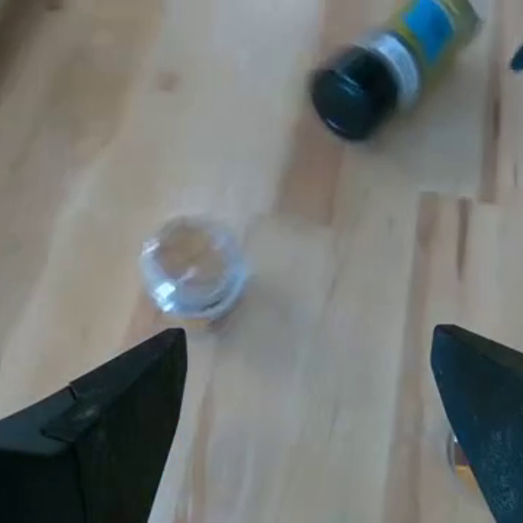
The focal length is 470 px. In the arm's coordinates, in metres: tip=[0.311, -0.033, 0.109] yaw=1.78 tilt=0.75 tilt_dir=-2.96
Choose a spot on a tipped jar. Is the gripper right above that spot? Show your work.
Tipped jar: at (388, 66)
Going straight down, the gripper lands at: (278, 406)
Offset right in the image ≈ 0.055 m
Offset up in the image ≈ 0.160 m
Image right, in the arm's axes = (cos(yaw), sin(yaw)) = (cos(1.78), sin(1.78)) = (-0.208, 0.978)
Image up, in the arm's axes = (-sin(yaw), cos(yaw)) = (-0.978, -0.208)
Move = offset right * image right + offset up * image up = 0.055 * (-0.208, 0.978) + 0.160 * (-0.978, -0.208) = (-0.168, 0.021) m
New position = tip + move = (0.311, -0.033) + (-0.168, 0.021) = (0.143, -0.012) m
Length of the move = sqrt((-0.168)^2 + 0.021^2) = 0.169 m
Lined up (within 0.02 m)? 0.169 >= 0.02, so no
